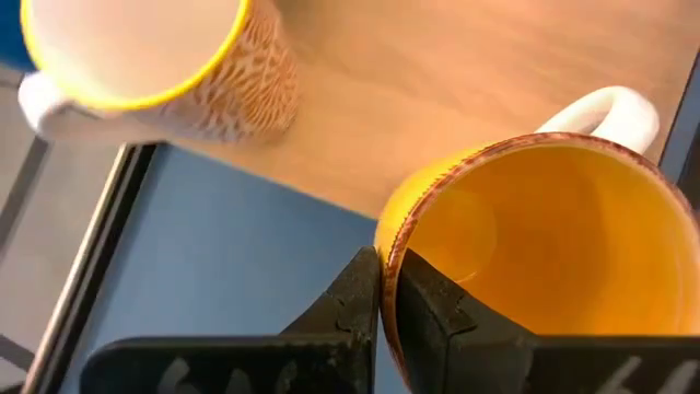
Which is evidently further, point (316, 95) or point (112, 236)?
point (112, 236)

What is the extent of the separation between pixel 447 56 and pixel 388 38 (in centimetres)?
3.7

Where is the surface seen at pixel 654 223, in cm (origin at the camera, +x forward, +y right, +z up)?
(9.9, 8.5, -0.7)

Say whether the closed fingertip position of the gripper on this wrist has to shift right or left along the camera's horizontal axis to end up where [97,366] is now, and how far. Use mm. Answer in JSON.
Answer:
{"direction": "left", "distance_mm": 36}

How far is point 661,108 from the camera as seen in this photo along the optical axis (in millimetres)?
192

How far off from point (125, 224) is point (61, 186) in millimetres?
1264

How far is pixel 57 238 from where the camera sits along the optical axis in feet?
4.30

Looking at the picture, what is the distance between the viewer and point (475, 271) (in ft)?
0.50

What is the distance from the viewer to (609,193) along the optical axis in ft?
0.35

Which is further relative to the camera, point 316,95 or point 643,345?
point 316,95

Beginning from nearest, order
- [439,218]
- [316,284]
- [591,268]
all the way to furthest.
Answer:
[591,268]
[439,218]
[316,284]

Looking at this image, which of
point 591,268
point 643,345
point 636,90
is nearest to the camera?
point 643,345

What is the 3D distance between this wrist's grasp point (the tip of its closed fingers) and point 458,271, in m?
0.06

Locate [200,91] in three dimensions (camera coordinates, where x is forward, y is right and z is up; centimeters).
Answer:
(11.9, -5.1, 3.7)

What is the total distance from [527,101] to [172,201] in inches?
13.91

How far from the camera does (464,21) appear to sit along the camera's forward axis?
0.688 ft

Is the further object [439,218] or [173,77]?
[439,218]

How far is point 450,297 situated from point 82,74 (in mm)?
142

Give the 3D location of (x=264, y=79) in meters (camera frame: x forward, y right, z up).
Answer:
(0.144, -0.036, 0.049)

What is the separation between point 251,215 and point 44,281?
1.43 m

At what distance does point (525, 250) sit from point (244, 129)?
0.439 ft

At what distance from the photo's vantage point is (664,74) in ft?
0.63

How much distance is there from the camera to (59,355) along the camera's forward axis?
377mm

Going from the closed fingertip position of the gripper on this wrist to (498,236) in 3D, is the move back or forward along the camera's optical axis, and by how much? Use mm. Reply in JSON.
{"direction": "forward", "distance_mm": 40}

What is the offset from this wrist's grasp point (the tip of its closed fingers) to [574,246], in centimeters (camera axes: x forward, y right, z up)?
(1.4, 6.8, 0.3)

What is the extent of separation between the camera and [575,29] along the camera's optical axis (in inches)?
7.91

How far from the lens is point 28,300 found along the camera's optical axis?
131.4 cm
